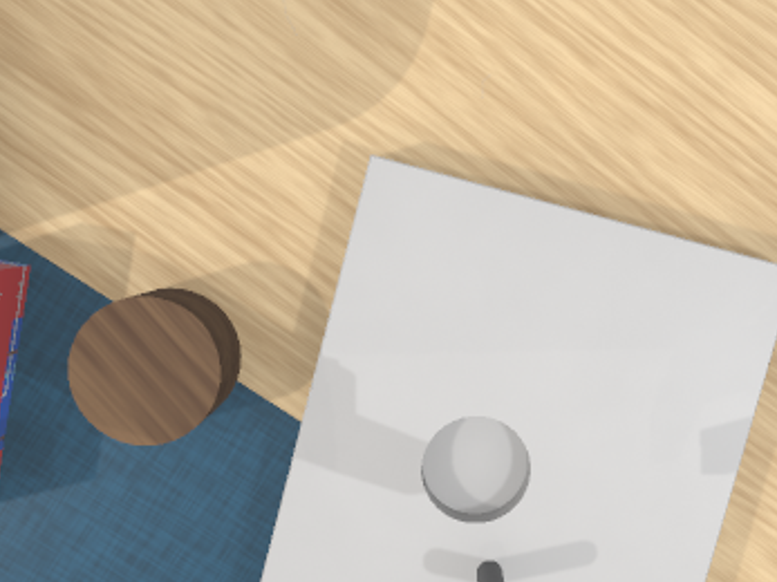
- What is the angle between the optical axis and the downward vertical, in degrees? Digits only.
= 7
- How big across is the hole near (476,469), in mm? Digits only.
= 31
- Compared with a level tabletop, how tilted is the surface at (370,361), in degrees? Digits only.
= 0
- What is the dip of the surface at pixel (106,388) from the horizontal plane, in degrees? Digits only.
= 0
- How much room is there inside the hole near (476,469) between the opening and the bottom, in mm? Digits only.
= 7
